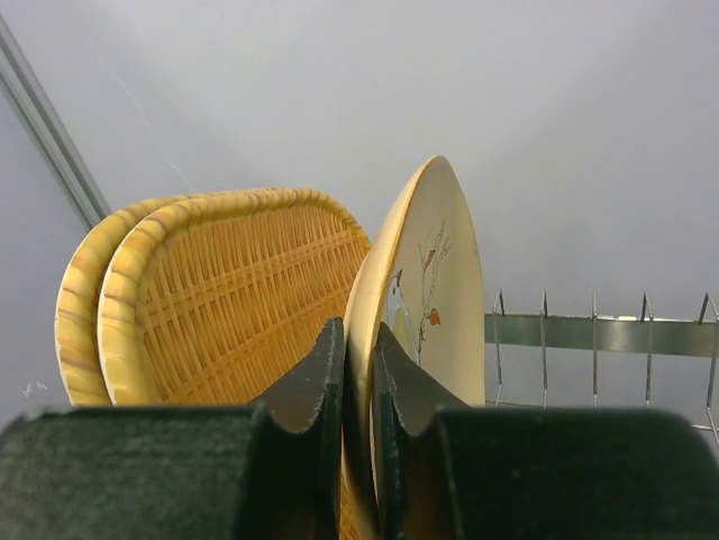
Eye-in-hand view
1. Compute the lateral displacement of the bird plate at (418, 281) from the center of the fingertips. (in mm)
25 right
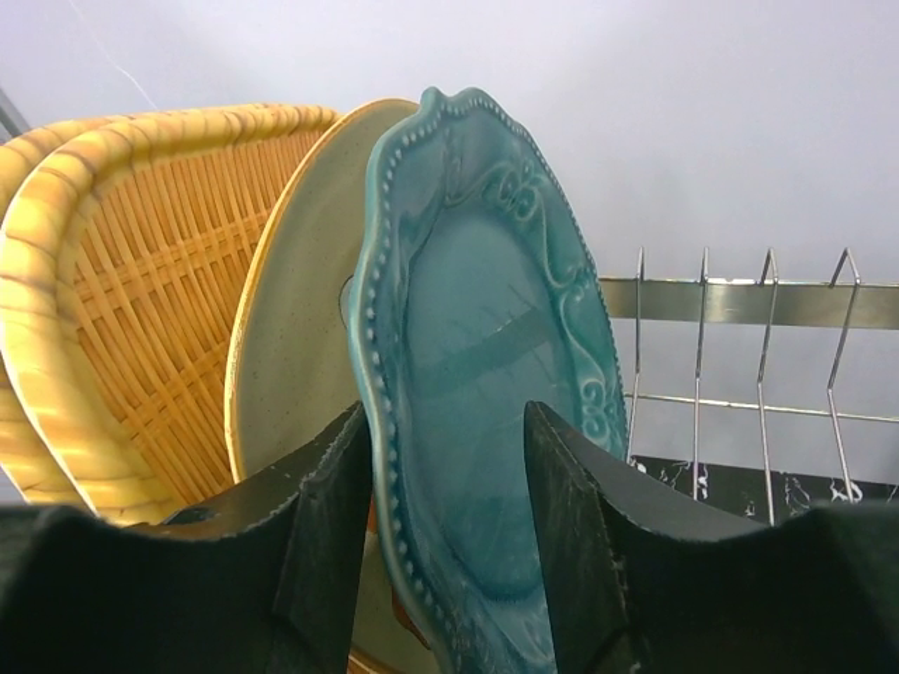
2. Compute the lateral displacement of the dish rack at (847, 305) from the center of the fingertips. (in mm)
192 right
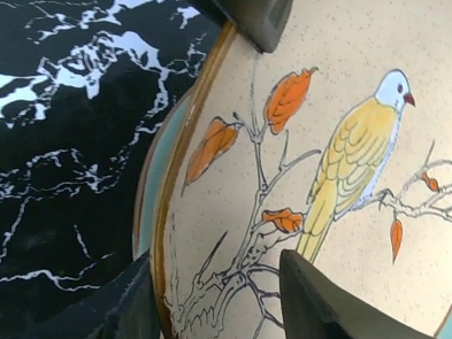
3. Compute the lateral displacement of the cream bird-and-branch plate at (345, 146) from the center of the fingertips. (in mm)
44 right
